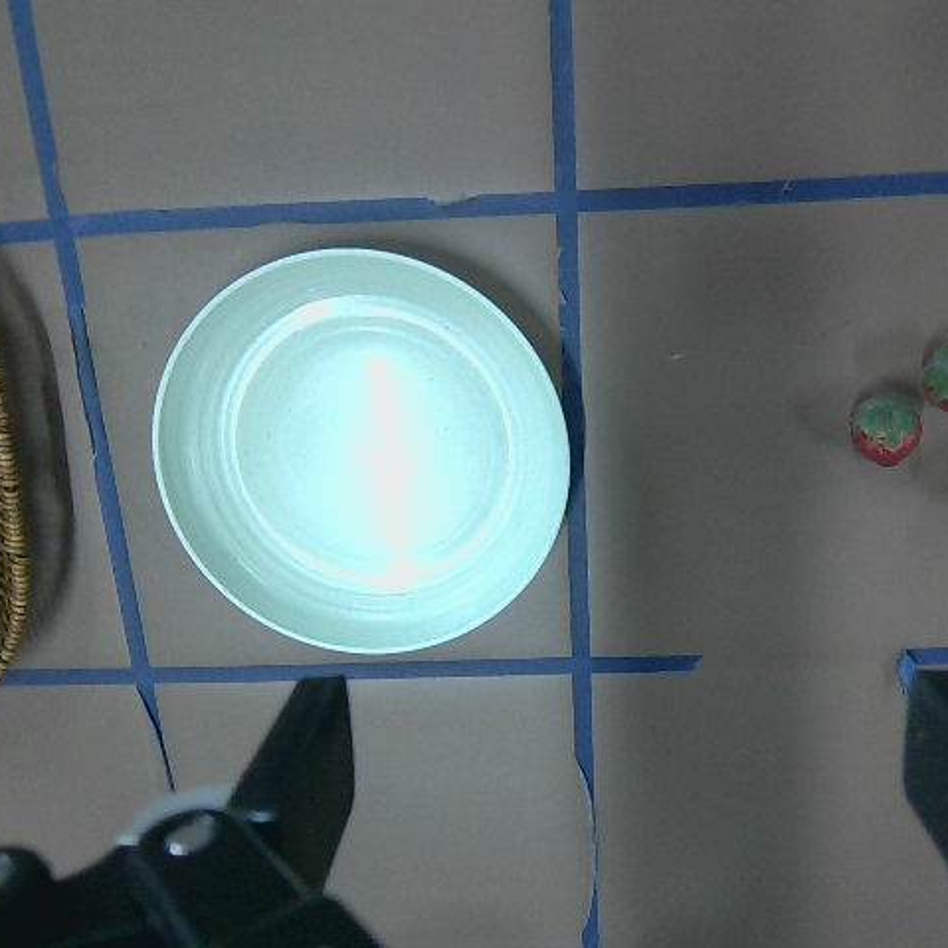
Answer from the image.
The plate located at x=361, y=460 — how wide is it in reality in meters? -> 0.197 m
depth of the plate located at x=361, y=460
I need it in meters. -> 0.459 m
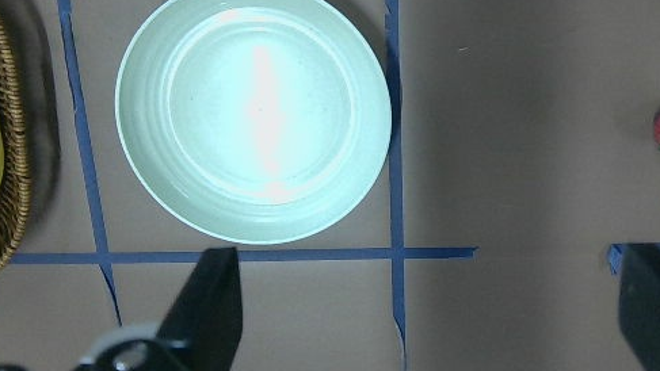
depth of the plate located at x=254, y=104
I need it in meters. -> 0.471 m
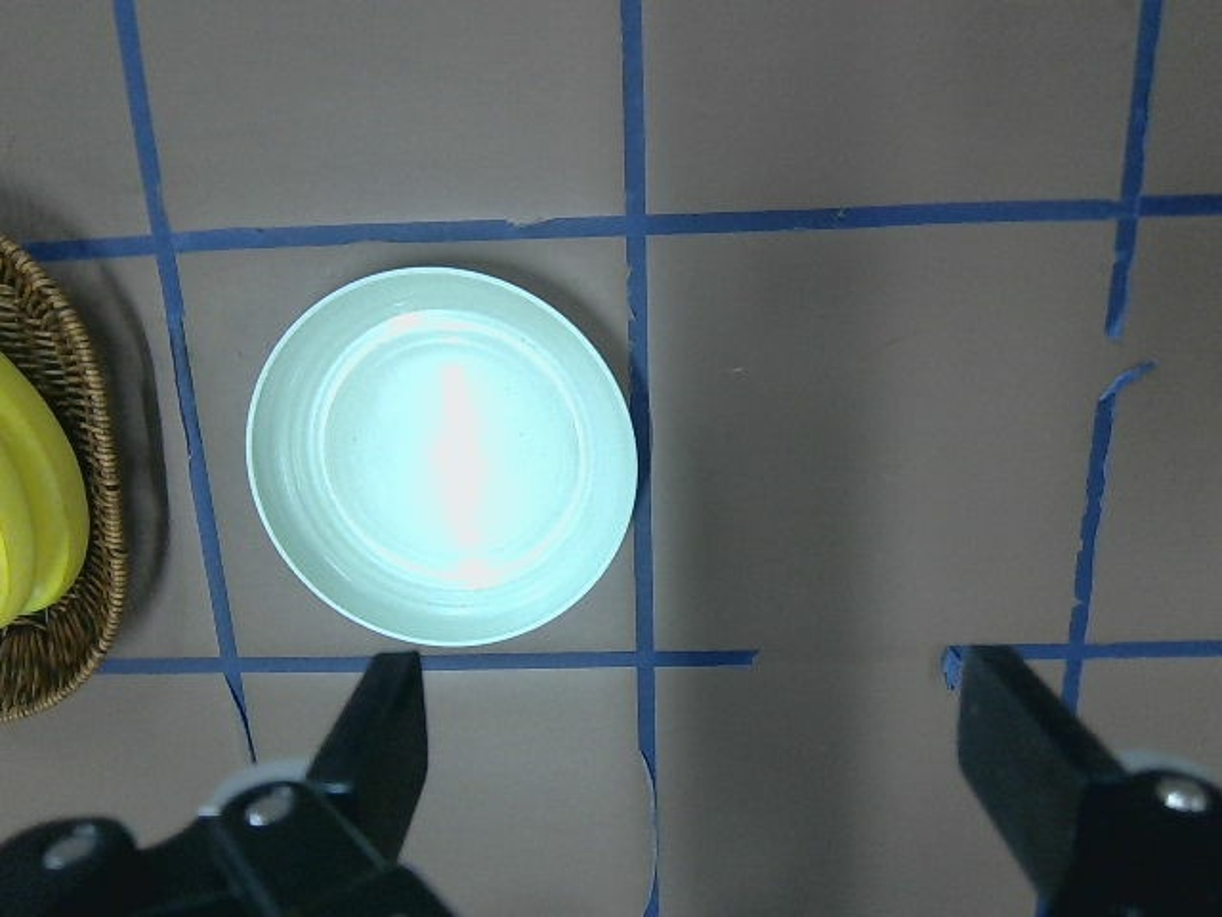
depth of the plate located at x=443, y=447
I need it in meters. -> 0.470 m
